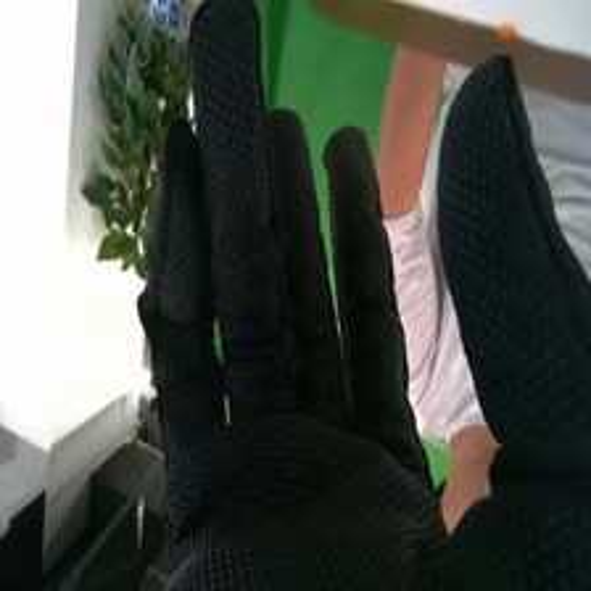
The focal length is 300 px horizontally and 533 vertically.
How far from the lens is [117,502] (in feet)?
7.786

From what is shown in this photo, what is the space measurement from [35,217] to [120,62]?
866mm

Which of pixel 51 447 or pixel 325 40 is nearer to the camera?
pixel 325 40

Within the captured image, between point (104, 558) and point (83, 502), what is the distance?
48.1 cm

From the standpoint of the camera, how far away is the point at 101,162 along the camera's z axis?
2285 millimetres

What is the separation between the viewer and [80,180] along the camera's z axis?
2147 millimetres

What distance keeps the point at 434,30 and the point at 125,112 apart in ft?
8.544

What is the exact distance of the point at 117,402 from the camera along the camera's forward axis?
103.62 inches

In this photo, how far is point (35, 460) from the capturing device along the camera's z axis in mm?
2010

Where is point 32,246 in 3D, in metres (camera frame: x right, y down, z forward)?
(-1.802, -0.177, 2.006)

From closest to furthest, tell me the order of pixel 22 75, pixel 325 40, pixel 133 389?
pixel 325 40
pixel 22 75
pixel 133 389

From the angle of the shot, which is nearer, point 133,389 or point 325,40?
point 325,40

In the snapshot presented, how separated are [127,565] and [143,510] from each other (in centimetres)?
30.7

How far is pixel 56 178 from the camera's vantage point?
2019 mm

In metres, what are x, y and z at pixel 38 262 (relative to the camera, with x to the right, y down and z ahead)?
(-1.776, -0.117, 2.018)

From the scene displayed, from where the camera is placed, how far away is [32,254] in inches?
79.07

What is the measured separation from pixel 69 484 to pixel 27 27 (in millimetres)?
1800

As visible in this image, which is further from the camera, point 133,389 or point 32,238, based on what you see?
point 133,389

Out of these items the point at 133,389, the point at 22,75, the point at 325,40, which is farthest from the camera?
the point at 133,389

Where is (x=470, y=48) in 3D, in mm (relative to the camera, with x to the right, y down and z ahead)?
(142, -113, 242)

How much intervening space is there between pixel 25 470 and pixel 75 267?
0.808m

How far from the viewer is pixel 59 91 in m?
1.996

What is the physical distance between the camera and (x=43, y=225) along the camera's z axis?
2.016 m
